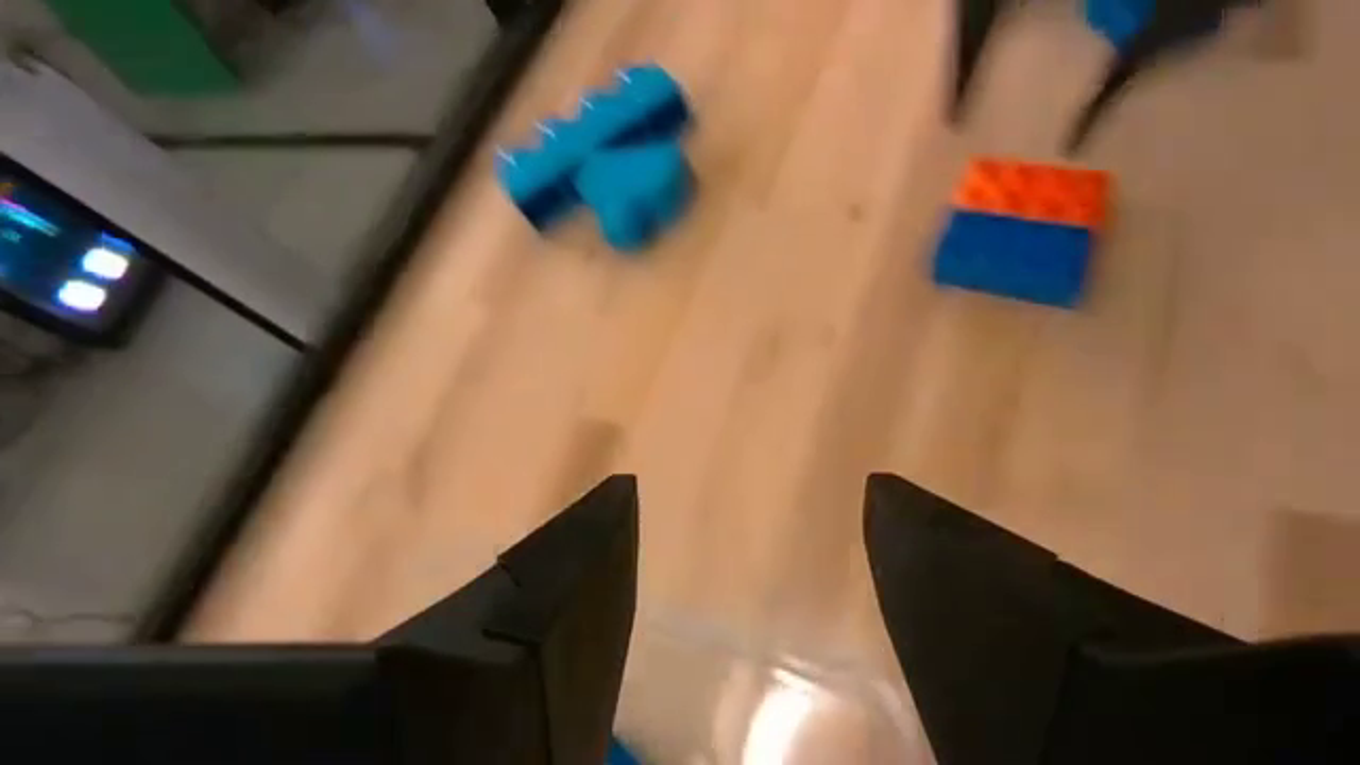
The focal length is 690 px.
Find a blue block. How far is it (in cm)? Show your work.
Position in the image: (1016, 258)
Endpoints: (939, 242), (1087, 270)
Apparent span = √((1087 − 939)² + (270 − 242)²) = 151 px
Real span ≈ 6.2 cm
Distance from the camera = focal length × real span / apparent span = 690 × 6.2 / 151 = 28.3 cm
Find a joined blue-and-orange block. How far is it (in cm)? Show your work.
Position in the image: (1031, 209)
Endpoints: (953, 215), (1095, 242)
Apparent span = √((1095 − 953)² + (242 − 215)²) = 145 px
Real span ≈ 6.1 cm
Distance from the camera = focal length × real span / apparent span = 690 × 6.1 / 145 = 29.0 cm
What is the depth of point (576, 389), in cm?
38.0
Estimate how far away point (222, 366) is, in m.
1.967
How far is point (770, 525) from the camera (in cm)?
30.7
